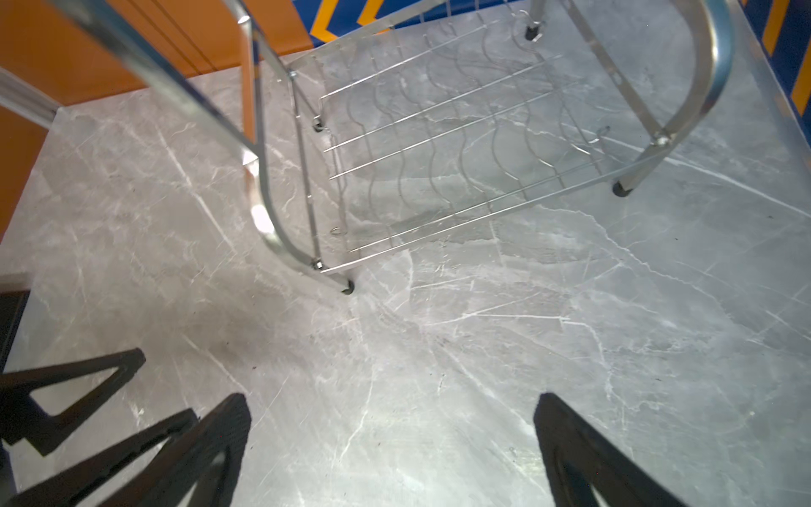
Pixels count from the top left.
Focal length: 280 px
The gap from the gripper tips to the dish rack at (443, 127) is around 13in.
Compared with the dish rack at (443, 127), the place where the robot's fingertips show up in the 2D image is lower.
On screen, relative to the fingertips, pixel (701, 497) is lower.
